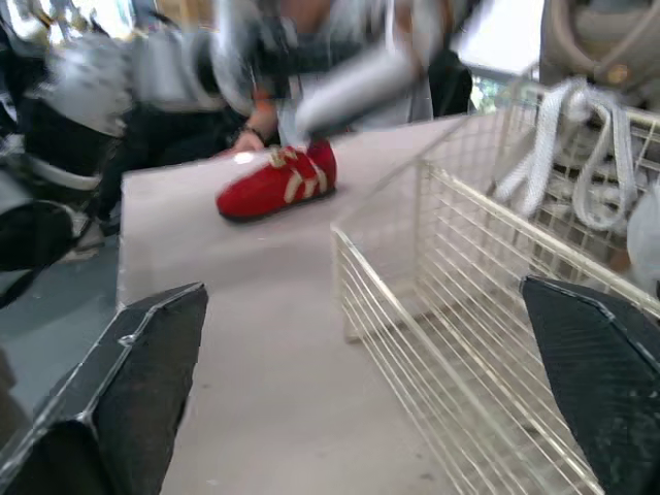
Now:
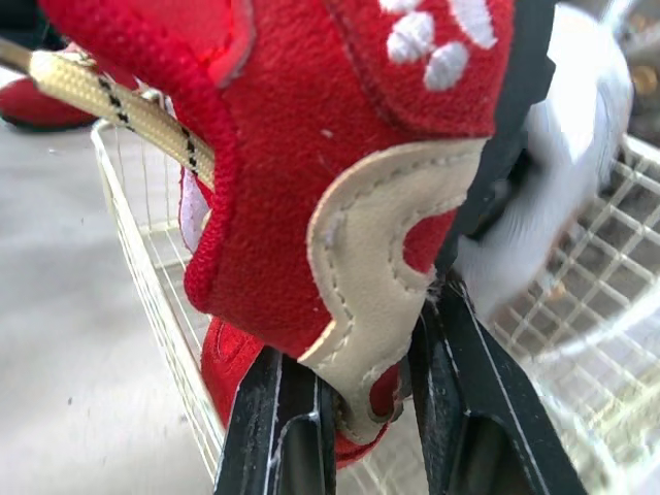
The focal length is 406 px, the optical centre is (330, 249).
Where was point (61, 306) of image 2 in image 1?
[300, 367]
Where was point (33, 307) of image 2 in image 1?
[280, 368]
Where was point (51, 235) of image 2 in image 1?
[277, 304]
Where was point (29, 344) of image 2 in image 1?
[285, 400]
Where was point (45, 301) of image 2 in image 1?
[288, 362]
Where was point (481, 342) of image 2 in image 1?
on the gripper
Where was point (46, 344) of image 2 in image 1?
[298, 401]
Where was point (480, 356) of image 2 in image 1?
on the gripper
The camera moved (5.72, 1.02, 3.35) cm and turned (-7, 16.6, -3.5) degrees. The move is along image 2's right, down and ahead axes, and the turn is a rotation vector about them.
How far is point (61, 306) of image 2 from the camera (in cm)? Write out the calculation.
Match in image 1: (300, 367)
Lens distortion: small
Without the rotation = (300, 367) rotated by (7, -16.6, 3.5) degrees = (172, 315)
Shift in x = 172 - 61 = 111 px
Pixels from centre = 172 - 330 = -158 px
Depth = (focal length · move right - pixels from centre · move ahead) / shift = (406 · 5.72 - (-158) · 3.35) / 111 = (2322.32 - (-529.3)) / 111 = 2851.62 / 111 = 25.7 cm
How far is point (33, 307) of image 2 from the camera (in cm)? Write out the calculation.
Match in image 1: (280, 368)
Lens distortion: small
Without the rotation = (280, 368) rotated by (7, -16.6, 3.5) degrees = (149, 316)
Shift in x = 149 - 33 = 116 px
Pixels from centre = 149 - 330 = -181 px
Depth = (focal length · move right - pixels from centre · move ahead) / shift = (406 · 5.72 - (-181) · 3.35) / 116 = (2322.32 - (-606.35)) / 116 = 2928.67 / 116 = 25.2 cm
